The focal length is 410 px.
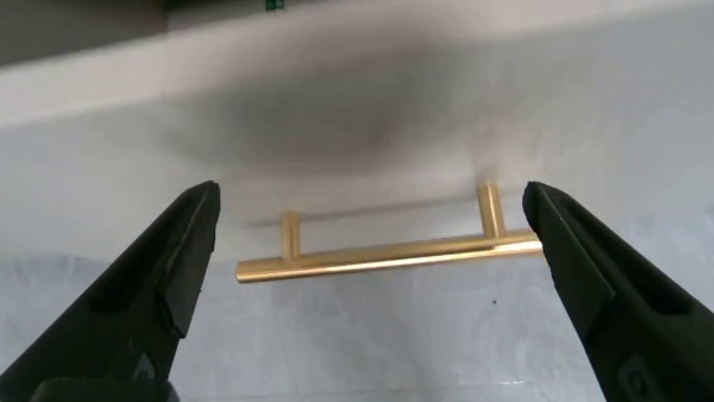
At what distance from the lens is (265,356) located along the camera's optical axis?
0.665 metres

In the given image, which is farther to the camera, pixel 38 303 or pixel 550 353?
pixel 38 303

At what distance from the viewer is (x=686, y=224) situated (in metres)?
0.596

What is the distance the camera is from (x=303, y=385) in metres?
0.645

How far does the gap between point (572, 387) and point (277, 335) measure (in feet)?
1.436

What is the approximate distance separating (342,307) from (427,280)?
0.474ft

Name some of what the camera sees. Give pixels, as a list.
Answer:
- gold handle [382,259]

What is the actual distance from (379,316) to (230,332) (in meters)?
0.259

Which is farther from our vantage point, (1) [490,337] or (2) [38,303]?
(2) [38,303]

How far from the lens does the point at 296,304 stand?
67.4 cm

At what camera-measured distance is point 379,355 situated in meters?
0.615

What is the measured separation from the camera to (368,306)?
2.115 feet

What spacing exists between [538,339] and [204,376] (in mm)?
532

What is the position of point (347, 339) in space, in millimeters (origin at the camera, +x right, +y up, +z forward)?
(-16, -220, 642)

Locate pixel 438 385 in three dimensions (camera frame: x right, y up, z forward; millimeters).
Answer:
(117, -264, 580)

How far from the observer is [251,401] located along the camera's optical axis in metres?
0.654

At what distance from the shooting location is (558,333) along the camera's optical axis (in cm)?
56.2
